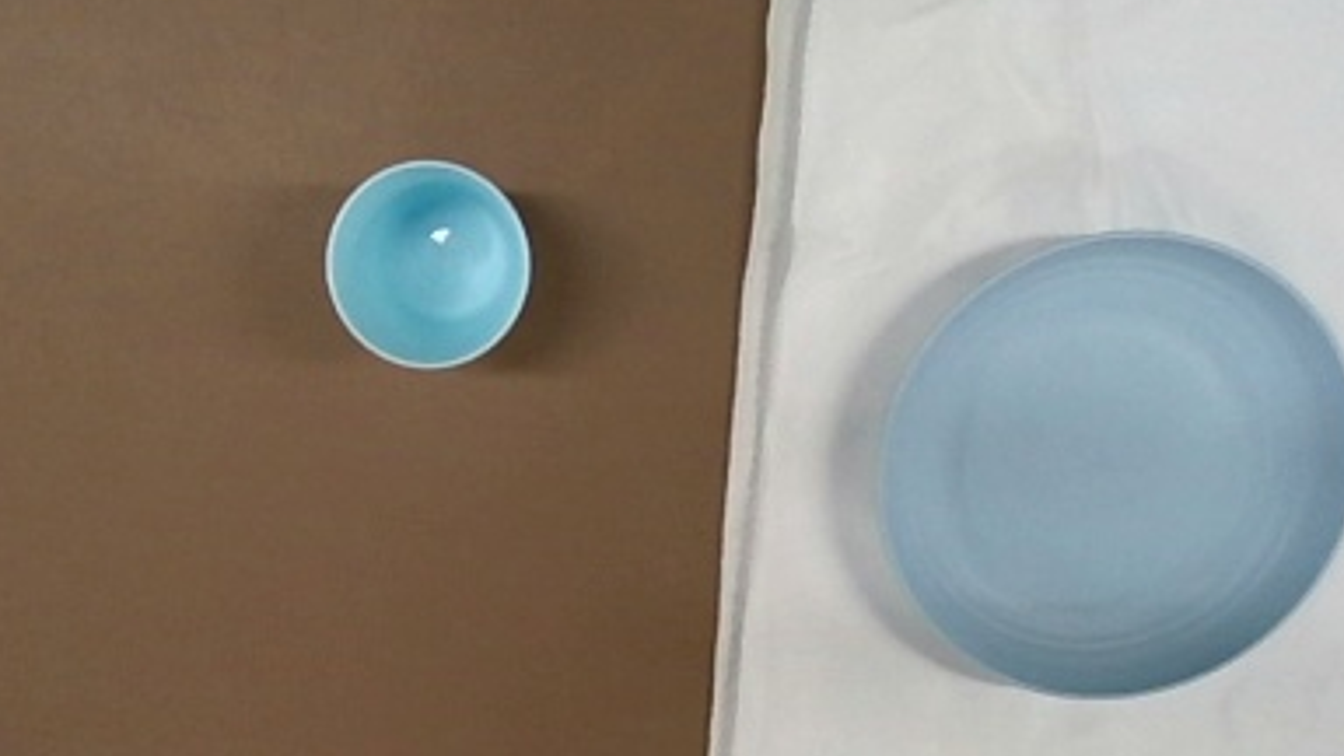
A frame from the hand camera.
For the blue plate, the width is 8.0 in.
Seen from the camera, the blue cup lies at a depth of 22.8 in.
